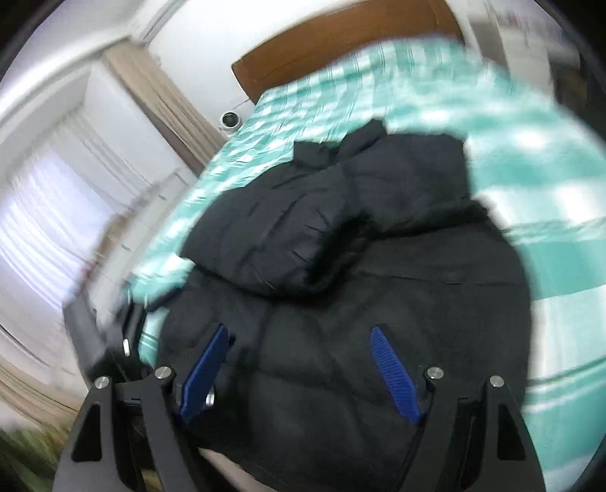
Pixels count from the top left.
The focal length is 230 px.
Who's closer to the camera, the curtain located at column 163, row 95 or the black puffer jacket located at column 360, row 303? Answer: The black puffer jacket, I think.
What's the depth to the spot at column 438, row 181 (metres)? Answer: Close to 0.238m.
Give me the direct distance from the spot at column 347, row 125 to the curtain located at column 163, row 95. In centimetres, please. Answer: roughly 220.1cm
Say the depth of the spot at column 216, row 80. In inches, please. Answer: Looks like 63.2in.
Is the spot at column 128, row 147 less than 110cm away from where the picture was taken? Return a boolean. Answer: False
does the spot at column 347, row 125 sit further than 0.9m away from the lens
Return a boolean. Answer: False
